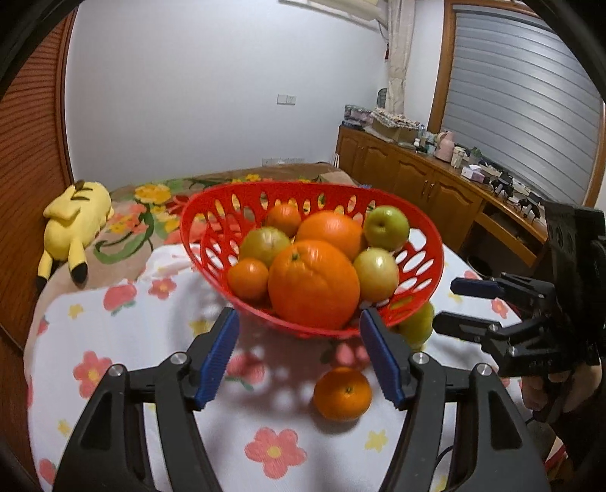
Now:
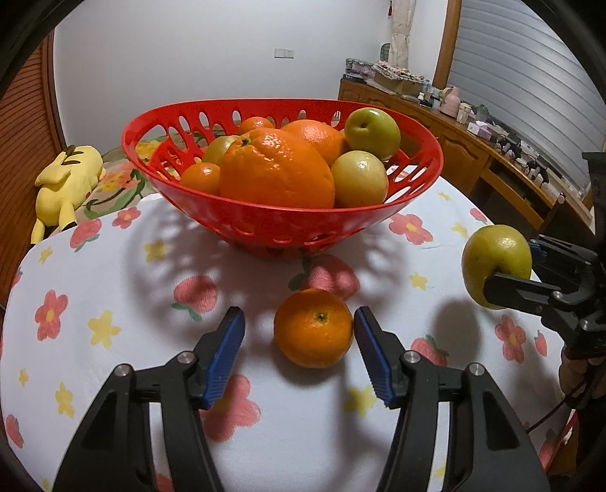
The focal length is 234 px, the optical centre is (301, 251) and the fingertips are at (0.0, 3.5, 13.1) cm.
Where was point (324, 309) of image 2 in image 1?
[350, 384]
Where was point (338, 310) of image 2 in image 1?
[360, 384]
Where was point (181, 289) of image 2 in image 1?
[232, 364]
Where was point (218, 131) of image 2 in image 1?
[248, 214]
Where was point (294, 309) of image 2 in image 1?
[329, 385]
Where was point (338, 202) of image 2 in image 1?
[360, 295]
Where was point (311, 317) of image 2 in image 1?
[342, 391]
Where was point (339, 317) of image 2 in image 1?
[361, 388]
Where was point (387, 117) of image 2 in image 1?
[400, 216]
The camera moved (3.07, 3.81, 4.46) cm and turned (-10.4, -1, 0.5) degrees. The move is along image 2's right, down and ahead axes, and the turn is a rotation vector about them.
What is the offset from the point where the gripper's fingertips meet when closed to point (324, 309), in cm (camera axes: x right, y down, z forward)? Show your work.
In image 1: (350, 384)
Lens distortion: too large to triangulate
Estimated depth ~ 11.5 cm
Right of the camera ~ 1.1 cm
Down from the camera ~ 3.0 cm
From the fingertips = (right, down, depth) - fingertips = (1.1, 3.0, 11.5) - (0.0, 3.5, 13.1) = (1.1, -0.5, -1.6) cm
Between the fingers? yes
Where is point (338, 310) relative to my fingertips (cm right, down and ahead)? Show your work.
In image 1: (360, 384)
Lens distortion: too large to triangulate
Estimated depth ~ 11.7 cm
Right of the camera ~ 1.9 cm
Down from the camera ~ 3.1 cm
From the fingertips = (right, down, depth) - fingertips = (1.9, 3.1, 11.7) - (0.0, 3.5, 13.1) = (1.9, -0.4, -1.4) cm
Between the fingers? yes
